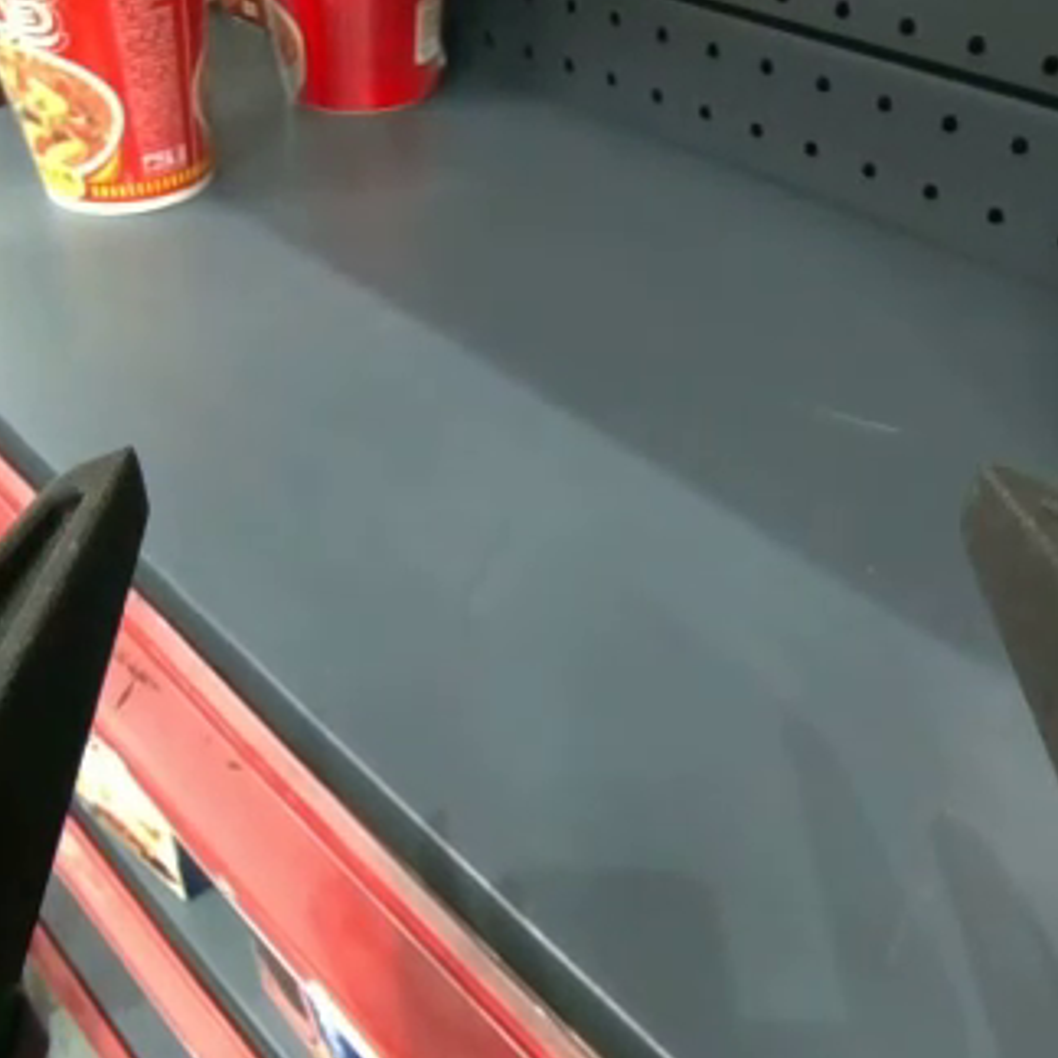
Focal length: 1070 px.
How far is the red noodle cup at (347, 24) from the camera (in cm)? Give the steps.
Actual size ~ 7.7 cm
Edges: (269, 24), (439, 24)
Apparent size = 439 - 269 = 170 px
Distance = focal length * actual size / apparent size = 1070 * 7.7 / 170 = 48.5 cm
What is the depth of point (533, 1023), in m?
0.21
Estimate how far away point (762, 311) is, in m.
0.38
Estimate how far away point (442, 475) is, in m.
0.31
